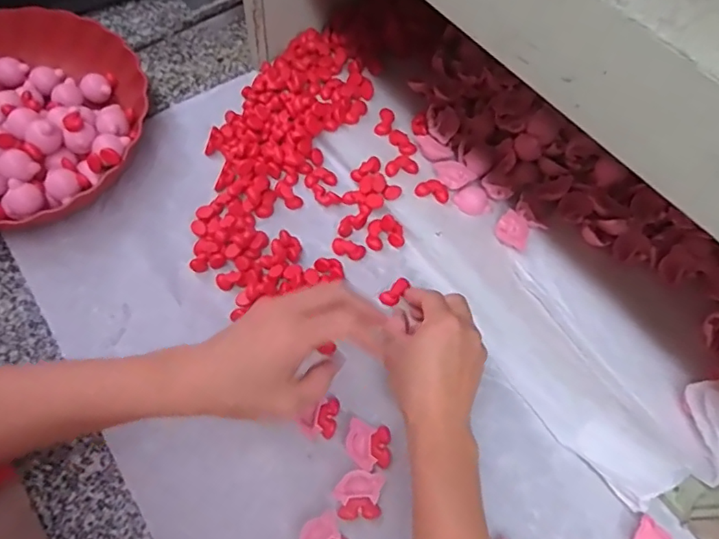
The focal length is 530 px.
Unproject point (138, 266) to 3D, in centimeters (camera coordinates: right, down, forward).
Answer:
(-19.7, -0.3, 46.1)

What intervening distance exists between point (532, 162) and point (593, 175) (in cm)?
5.5

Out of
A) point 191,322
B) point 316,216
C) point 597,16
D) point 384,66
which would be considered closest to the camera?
point 597,16

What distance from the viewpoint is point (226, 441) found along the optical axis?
16.47 inches

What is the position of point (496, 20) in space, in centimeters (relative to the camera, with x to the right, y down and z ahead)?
(7.0, -12.8, 27.8)

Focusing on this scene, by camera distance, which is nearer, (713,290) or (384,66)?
(713,290)

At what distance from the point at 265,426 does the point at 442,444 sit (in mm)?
149

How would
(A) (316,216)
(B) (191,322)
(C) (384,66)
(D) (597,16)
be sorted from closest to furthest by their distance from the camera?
(D) (597,16)
(B) (191,322)
(A) (316,216)
(C) (384,66)

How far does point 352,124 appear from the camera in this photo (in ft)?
1.76

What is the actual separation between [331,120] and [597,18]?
1.043 feet

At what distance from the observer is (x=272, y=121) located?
20.86 inches

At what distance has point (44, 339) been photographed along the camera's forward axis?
43.4 cm

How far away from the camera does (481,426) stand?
0.44 metres

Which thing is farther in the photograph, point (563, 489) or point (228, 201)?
point (228, 201)

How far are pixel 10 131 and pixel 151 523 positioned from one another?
0.36 meters

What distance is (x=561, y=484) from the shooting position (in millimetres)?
420

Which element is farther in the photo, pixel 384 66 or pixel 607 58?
pixel 384 66

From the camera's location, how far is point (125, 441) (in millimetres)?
405

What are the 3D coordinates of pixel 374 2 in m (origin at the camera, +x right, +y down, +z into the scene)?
(0.015, -0.296, 0.588)

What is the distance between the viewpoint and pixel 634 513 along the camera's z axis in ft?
1.35

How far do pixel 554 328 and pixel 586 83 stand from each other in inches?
9.76

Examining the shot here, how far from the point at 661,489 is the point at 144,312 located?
0.43 metres

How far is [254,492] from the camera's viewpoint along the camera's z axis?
40.5cm
